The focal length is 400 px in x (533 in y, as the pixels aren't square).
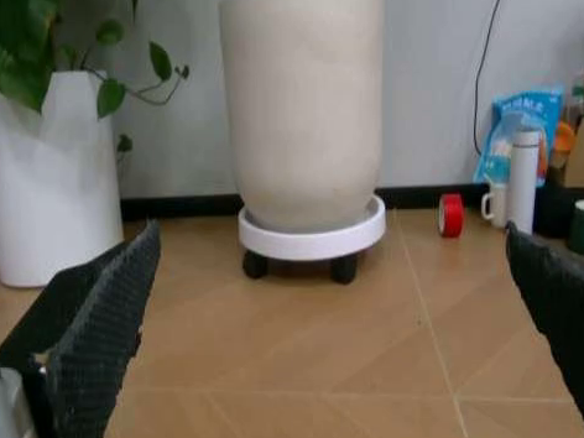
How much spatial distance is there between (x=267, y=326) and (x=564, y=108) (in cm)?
103.2

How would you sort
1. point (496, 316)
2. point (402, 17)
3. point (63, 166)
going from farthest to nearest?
point (402, 17) → point (63, 166) → point (496, 316)

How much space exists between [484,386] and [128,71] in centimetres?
135.5

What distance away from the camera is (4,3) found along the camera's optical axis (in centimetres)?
86.5

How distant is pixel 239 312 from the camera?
2.897 ft

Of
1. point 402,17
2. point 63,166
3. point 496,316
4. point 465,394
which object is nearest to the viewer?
point 465,394

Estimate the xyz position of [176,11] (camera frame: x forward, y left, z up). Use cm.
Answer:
(138.9, 40.0, 53.8)

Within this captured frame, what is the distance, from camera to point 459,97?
1.313 m

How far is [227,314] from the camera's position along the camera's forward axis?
2.887 ft

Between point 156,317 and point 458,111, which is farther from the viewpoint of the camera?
point 458,111

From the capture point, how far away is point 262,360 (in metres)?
0.729

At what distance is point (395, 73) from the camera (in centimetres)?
132.2

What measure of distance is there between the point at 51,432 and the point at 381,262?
3.331ft

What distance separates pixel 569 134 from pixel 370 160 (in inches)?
25.22

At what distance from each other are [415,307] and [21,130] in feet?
3.224

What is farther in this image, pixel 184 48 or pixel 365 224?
pixel 184 48

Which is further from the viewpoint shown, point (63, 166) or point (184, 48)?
point (184, 48)

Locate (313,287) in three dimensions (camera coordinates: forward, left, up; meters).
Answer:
(0.955, -0.053, -0.123)

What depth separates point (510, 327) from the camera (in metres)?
0.759

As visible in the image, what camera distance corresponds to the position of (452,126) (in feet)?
4.380

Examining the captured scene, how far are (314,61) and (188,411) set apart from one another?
56.0cm

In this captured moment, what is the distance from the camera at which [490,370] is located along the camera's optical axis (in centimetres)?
65.8

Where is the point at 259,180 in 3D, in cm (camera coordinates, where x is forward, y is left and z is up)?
(92.4, 7.5, 6.7)
